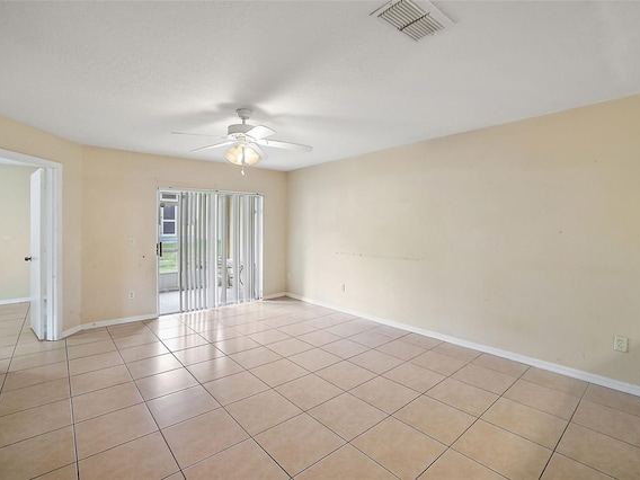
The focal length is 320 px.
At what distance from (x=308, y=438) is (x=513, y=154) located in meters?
3.31

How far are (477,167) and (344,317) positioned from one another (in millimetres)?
2871

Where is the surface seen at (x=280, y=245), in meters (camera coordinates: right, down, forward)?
(-0.80, 0.10, 6.37)

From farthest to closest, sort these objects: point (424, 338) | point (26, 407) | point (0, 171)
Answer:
point (0, 171) > point (424, 338) > point (26, 407)

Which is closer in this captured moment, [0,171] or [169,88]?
[169,88]

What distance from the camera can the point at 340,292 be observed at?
5.35 m

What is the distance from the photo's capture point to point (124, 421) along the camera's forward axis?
2.31 metres

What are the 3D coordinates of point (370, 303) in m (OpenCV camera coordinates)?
(0.77, 0.98, 4.86)

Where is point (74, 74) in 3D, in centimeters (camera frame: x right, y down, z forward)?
(-177, -119, 230)

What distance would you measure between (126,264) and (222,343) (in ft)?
6.73

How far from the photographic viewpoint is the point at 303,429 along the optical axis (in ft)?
7.35

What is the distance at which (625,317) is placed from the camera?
2.72 metres

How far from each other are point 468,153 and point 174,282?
6113 millimetres

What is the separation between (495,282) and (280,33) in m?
3.22

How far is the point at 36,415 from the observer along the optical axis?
2384mm

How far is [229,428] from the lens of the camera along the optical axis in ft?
7.36

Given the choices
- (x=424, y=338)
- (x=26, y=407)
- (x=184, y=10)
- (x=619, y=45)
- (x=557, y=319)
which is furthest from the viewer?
(x=424, y=338)

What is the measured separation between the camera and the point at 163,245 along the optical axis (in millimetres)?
5208

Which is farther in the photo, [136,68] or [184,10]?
[136,68]

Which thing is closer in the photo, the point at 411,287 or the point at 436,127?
the point at 436,127

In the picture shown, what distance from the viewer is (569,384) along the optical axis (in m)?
2.85

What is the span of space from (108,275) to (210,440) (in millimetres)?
3424

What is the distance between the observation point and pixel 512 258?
3.37 metres
